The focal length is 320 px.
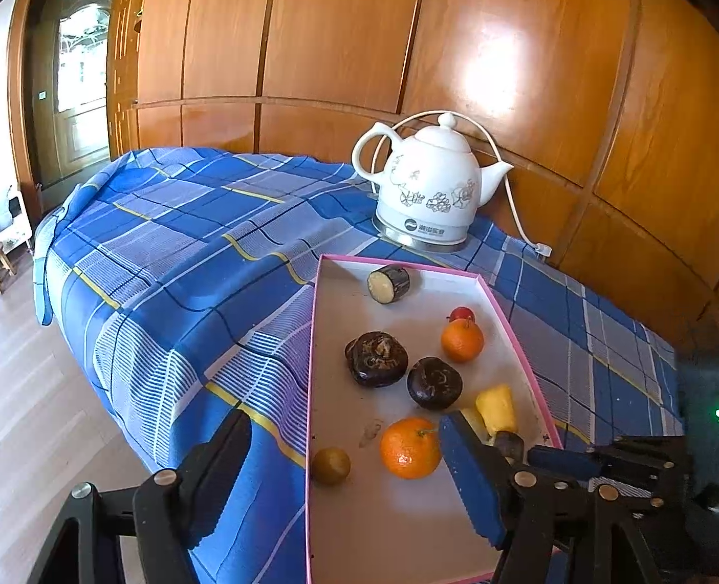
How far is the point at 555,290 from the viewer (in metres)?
0.437

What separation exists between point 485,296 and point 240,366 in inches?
10.25

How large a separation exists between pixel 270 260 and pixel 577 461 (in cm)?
32.9

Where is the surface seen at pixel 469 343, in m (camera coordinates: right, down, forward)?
(0.095, 0.042, 0.258)

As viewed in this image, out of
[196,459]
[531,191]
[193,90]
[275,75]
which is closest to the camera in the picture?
[196,459]

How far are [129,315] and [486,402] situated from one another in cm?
32.0

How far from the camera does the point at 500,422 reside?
0.634 feet

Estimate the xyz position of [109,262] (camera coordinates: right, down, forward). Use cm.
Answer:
(-32.7, -5.1, 31.8)

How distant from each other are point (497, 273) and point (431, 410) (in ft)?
0.910

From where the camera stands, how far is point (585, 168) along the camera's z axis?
42.3 cm

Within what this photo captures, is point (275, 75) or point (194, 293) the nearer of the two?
point (194, 293)

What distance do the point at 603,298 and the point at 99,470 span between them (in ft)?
4.081

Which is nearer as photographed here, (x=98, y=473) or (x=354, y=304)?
(x=354, y=304)

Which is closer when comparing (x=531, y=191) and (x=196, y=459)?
(x=196, y=459)

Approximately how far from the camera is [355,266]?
33.8 centimetres

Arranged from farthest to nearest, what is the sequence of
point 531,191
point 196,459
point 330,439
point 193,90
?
point 193,90, point 531,191, point 330,439, point 196,459

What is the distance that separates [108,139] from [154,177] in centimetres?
226.7

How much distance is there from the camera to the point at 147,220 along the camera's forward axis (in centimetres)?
41.6

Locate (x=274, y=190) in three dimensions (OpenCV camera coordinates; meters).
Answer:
(-0.152, -0.188, 0.541)

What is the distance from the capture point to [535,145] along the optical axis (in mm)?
456

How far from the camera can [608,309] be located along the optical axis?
443 mm

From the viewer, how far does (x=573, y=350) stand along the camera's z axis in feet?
1.084

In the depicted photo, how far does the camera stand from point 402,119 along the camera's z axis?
1.841ft
